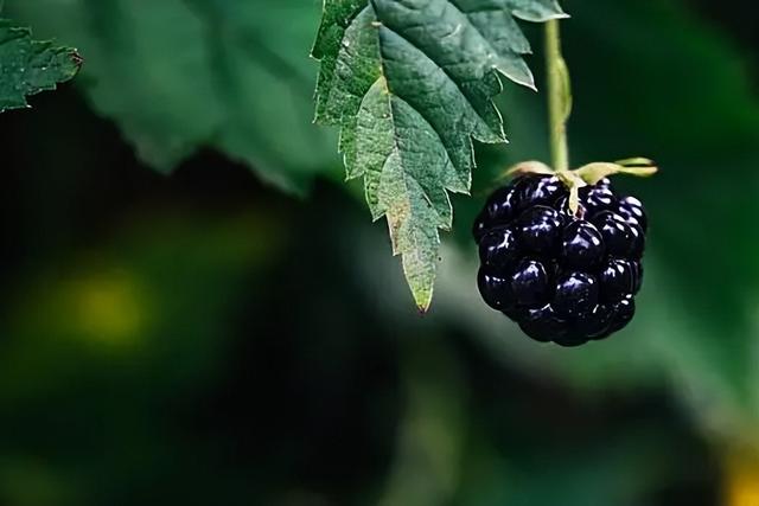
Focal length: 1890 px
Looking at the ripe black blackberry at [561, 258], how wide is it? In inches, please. About 0.8 inches.
